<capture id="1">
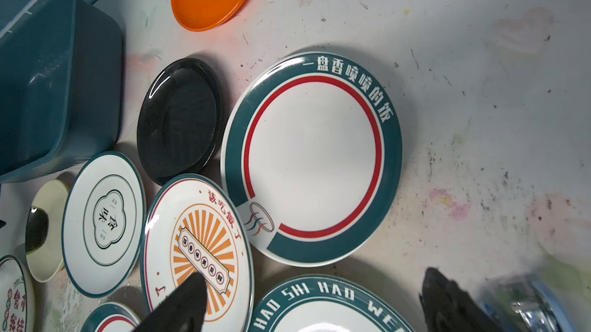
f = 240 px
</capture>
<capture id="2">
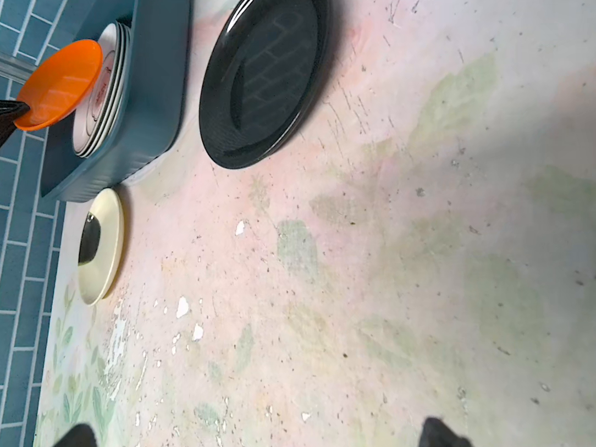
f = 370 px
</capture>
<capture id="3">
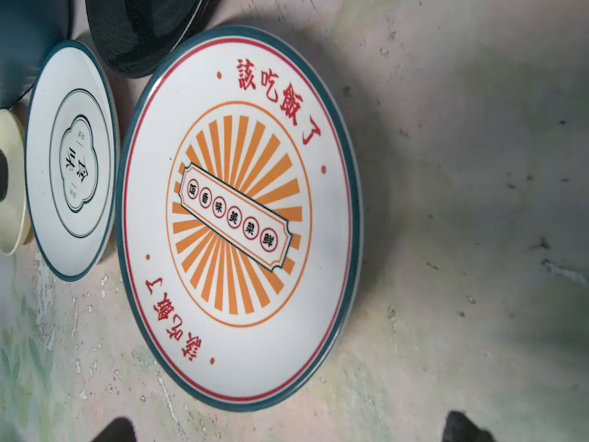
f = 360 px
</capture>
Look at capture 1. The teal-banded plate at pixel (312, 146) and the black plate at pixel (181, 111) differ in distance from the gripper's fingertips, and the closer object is the teal-banded plate.
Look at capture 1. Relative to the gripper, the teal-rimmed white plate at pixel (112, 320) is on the left.
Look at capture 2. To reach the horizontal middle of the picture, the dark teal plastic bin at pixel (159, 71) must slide right.
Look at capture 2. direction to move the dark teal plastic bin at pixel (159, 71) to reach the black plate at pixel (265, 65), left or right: right
